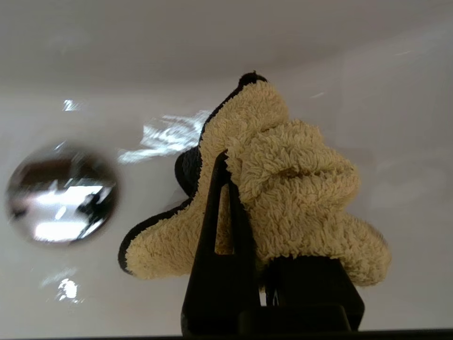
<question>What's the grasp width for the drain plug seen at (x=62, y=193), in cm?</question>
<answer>approximately 7.3 centimeters</answer>
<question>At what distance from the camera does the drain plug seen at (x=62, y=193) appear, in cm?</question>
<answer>approximately 20.7 centimeters</answer>
